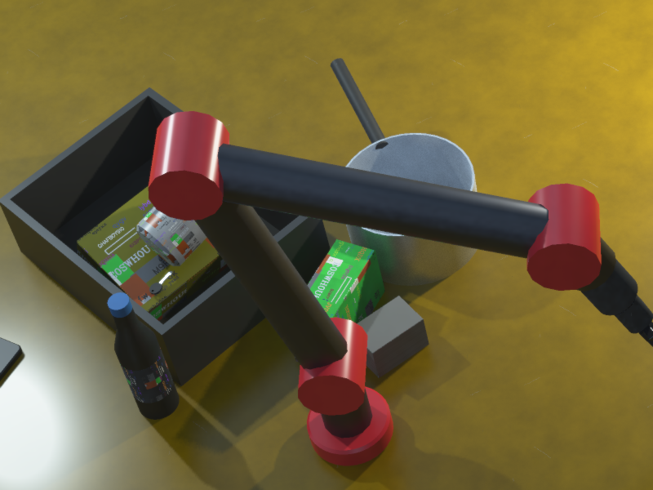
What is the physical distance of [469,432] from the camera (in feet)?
9.303

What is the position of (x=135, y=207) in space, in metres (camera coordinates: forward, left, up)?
(3.070, 0.283, 0.056)

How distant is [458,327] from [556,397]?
192 millimetres

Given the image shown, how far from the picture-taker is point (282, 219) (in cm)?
309.5

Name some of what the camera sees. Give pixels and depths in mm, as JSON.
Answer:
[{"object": "block", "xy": [393, 336], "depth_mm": 2894}]

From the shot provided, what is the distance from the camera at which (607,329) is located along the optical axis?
9.542 feet

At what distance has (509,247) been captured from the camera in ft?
8.179

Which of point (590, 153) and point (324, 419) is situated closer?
point (324, 419)

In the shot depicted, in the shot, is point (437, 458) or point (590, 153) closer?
point (437, 458)

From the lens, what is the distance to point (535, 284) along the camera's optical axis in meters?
2.984

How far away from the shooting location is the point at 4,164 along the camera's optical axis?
3.341m

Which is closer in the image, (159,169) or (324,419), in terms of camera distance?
(159,169)

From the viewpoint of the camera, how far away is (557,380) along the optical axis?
9.402 feet

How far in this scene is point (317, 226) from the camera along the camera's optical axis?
9.878 feet

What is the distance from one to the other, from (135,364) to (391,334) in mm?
358

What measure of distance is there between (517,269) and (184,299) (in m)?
0.493

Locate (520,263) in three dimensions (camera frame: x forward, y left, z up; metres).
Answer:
(3.015, -0.281, -0.027)

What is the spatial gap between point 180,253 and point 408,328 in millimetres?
348
